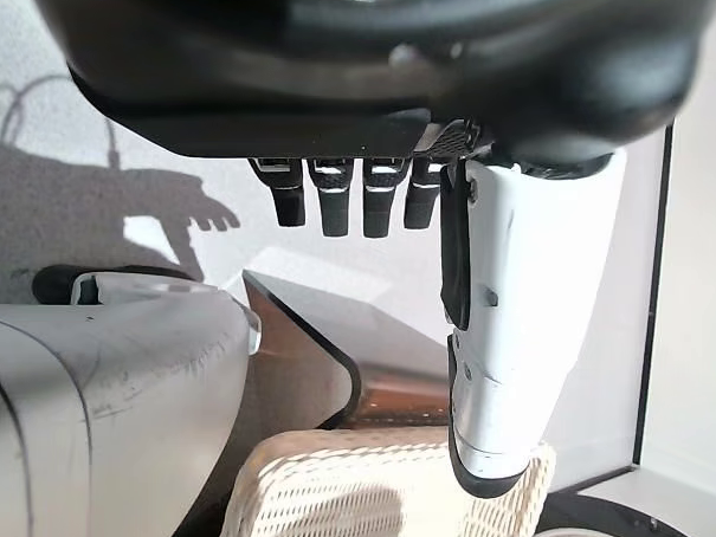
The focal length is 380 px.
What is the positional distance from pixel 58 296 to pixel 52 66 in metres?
0.27

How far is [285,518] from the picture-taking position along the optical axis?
0.23 m

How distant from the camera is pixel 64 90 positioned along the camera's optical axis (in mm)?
455

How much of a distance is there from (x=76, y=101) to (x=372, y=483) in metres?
0.54

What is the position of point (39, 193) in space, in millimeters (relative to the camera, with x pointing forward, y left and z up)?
(450, 374, 89)

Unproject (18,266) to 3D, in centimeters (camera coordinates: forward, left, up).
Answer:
(44.5, 39.3, 0.2)

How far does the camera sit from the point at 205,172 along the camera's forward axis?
553 millimetres

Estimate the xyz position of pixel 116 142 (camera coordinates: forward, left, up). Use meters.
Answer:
(0.489, 0.309, 0.161)

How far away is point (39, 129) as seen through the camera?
1.460 ft

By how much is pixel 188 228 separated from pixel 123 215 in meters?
0.08

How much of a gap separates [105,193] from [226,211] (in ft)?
0.50

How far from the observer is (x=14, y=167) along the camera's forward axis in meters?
0.43

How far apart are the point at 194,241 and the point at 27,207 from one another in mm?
187

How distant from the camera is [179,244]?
54.2cm

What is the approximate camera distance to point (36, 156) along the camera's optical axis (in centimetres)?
44.5

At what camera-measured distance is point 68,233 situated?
469 mm

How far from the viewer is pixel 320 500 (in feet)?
0.80

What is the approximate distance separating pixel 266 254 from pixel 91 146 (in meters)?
0.27
